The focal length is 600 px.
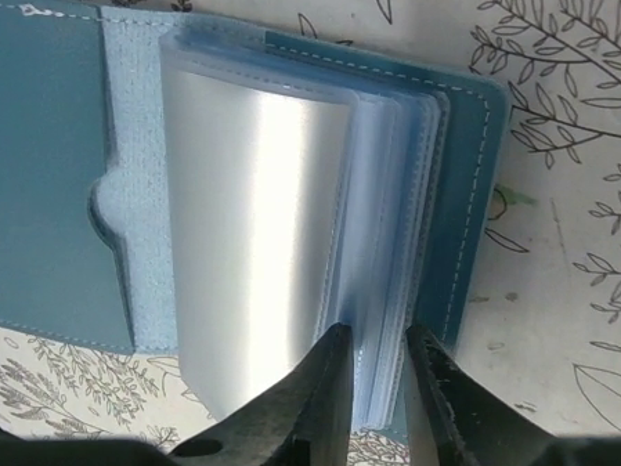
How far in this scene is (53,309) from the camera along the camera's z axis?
0.190 metres

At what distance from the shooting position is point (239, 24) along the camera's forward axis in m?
0.142

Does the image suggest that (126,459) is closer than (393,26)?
Yes

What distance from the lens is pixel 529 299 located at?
0.134 m

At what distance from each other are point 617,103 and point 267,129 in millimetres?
70

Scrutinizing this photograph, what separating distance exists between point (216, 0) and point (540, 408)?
128mm

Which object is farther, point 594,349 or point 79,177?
point 79,177

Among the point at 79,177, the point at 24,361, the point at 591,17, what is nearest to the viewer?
the point at 591,17

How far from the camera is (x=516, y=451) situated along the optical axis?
0.069 metres

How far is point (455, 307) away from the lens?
14.0 centimetres

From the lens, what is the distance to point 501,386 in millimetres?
146

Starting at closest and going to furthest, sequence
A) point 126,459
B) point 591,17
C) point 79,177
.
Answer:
point 126,459 → point 591,17 → point 79,177

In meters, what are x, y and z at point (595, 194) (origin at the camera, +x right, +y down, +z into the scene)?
(0.059, -0.008, 0.118)

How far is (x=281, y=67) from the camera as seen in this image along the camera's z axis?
0.129 m

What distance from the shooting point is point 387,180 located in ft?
0.410

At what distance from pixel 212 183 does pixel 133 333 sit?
0.071 metres

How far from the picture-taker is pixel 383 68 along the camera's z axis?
0.128 metres

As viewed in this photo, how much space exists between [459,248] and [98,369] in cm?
16.4

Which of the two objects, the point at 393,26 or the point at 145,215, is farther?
the point at 145,215

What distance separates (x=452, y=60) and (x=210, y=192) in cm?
6.2

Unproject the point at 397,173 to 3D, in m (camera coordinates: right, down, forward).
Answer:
(0.018, -0.012, 0.125)

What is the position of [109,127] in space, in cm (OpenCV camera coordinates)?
(-5.0, -2.6, 15.9)

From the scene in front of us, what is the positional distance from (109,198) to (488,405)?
0.392 feet
